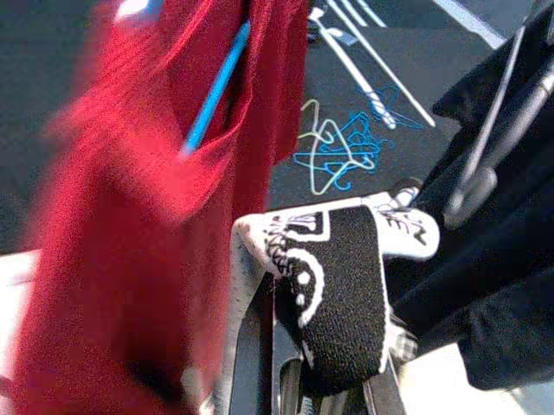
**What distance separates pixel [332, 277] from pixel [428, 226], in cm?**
4.2 cm

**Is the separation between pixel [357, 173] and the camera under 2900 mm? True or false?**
True

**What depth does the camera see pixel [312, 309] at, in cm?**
6.5 cm

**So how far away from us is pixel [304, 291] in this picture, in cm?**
6.7 cm

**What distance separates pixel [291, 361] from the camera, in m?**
0.069 m

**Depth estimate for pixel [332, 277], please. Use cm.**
6.9 cm

